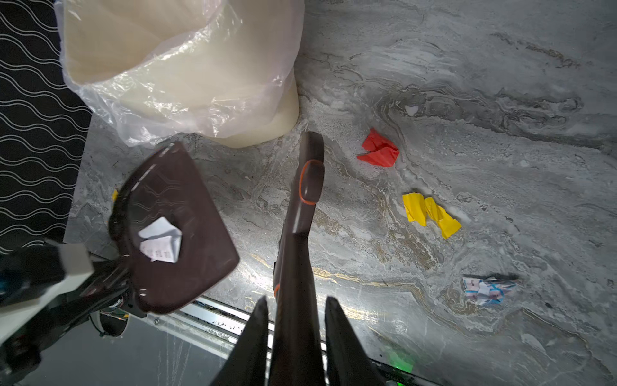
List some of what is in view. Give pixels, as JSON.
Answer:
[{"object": "clear liner", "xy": [186, 100]}, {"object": "cream bin", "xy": [273, 127]}]

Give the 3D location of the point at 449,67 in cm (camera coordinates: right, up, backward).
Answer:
(25.9, 19.3, -36.7)

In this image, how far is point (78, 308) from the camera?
0.23 metres

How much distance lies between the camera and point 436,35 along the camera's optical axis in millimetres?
378

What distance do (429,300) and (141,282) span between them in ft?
1.34

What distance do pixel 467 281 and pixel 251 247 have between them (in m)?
0.36

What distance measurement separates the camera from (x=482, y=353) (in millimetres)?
313

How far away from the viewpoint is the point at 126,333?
0.49 m

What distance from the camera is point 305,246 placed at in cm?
11.8

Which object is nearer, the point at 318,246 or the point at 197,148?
the point at 318,246

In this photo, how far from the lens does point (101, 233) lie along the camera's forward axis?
1.803ft

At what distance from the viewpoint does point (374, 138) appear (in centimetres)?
38.9

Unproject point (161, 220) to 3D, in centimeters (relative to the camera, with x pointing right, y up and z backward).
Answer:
(-16.2, -3.6, -25.8)

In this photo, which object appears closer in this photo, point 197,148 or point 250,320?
point 250,320

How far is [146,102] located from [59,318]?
0.710 ft

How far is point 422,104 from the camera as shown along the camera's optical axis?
0.37m

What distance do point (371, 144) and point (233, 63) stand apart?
26.3cm

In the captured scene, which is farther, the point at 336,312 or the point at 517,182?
the point at 517,182
